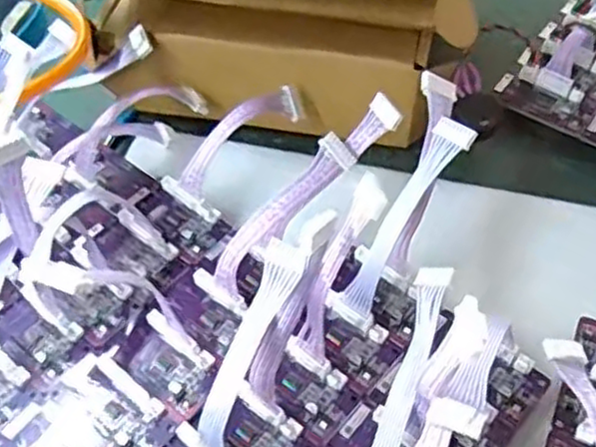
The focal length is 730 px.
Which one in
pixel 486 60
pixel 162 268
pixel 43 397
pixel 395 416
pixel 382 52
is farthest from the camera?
pixel 486 60

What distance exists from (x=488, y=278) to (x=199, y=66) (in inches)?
8.80

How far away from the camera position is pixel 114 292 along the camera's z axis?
0.389m

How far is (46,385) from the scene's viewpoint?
366 mm

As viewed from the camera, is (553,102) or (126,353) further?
(553,102)

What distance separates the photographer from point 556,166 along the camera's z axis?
0.460m

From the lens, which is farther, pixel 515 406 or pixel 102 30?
pixel 102 30

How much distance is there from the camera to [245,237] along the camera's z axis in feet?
1.205

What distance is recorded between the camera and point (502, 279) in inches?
15.69

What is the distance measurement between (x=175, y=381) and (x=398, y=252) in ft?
0.425

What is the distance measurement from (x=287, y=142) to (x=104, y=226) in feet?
0.473

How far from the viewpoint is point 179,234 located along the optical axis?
1.362ft

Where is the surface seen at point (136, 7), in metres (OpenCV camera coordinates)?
(-0.106, -0.142, 0.485)

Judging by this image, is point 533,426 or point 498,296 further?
point 498,296

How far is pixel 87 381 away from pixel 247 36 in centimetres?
23.2

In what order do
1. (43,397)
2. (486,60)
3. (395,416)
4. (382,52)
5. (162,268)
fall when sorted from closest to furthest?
(395,416)
(43,397)
(162,268)
(382,52)
(486,60)

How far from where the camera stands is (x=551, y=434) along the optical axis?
13.30 inches

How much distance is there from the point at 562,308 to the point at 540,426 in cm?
7.8

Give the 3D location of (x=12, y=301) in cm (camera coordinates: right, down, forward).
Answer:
(-15.3, 4.2, 39.7)

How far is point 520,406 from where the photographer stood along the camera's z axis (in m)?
0.346

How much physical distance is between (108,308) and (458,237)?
19.4 centimetres

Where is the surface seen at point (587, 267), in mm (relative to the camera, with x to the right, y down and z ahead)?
(162, 25, 406)

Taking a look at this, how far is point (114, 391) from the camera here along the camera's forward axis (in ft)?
1.174
